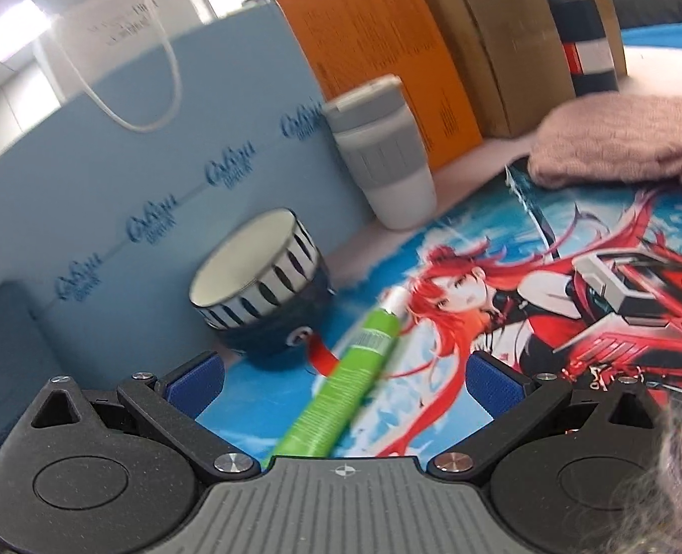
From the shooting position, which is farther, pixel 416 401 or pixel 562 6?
pixel 562 6

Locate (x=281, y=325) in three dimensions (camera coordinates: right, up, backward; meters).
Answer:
(-0.043, -0.035, -0.268)

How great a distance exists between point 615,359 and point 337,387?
6.70 inches

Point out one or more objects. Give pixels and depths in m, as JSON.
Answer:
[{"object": "grey-and-white cup", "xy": [387, 152], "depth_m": 0.325}, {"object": "tube", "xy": [347, 383], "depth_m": 0.231}, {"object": "light blue panel", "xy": [166, 172], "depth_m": 0.292}, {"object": "pink knitted cloth", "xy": [633, 142], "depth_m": 0.242}]

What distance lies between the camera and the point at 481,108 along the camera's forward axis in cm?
45.8

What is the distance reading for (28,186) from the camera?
0.226 m

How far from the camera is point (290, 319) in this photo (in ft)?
0.882

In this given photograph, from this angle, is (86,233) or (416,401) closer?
(416,401)

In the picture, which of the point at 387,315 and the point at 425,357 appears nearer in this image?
the point at 425,357

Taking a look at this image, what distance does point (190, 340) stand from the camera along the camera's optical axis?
0.343 metres

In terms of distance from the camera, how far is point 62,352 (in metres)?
0.270

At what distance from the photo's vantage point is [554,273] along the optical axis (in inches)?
9.35

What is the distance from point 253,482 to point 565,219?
0.313 metres

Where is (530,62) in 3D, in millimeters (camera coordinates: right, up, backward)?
(260, 290, -403)

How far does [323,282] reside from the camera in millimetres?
292

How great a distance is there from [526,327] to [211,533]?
22.1cm

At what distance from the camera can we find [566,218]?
0.908ft

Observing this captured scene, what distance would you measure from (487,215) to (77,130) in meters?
0.377
